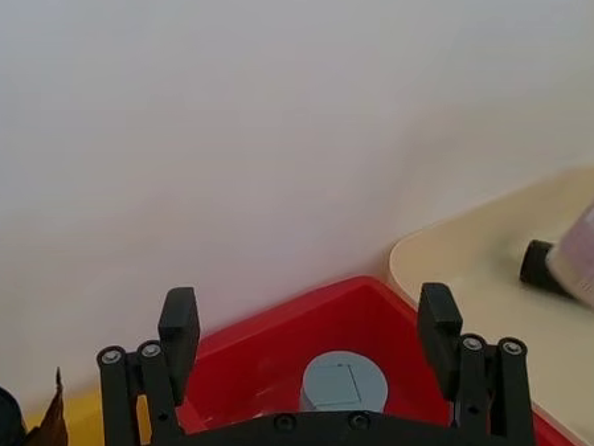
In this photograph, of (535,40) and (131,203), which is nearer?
(131,203)

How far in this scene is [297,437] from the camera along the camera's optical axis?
0.339 feet

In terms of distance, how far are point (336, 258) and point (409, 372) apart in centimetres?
9.9

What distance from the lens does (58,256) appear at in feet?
0.859

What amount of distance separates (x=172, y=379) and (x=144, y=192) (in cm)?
15.4

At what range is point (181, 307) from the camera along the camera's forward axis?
15.8 cm

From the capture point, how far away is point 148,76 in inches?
9.70

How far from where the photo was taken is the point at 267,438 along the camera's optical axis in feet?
0.338

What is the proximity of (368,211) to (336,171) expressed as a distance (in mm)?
55

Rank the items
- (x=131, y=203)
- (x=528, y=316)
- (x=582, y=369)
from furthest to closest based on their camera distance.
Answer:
(x=528, y=316) > (x=582, y=369) > (x=131, y=203)

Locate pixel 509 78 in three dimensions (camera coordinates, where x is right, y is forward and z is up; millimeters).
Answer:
(167, 416, 113)

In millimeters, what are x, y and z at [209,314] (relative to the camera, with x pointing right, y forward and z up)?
(-58, 344, -61)

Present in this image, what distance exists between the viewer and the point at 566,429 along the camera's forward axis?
0.959ft

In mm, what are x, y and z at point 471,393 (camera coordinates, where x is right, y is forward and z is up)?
(44, 129, -43)

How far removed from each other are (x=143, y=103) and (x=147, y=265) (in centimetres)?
9.3

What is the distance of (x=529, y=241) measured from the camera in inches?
21.94

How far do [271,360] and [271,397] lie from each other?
3.4 centimetres

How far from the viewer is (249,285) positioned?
0.353m

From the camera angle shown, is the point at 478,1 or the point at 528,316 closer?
the point at 478,1

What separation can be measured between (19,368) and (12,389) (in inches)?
0.60

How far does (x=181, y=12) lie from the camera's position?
241mm

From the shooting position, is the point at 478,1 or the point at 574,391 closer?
the point at 478,1

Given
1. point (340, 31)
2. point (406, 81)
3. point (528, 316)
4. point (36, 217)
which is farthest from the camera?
point (528, 316)
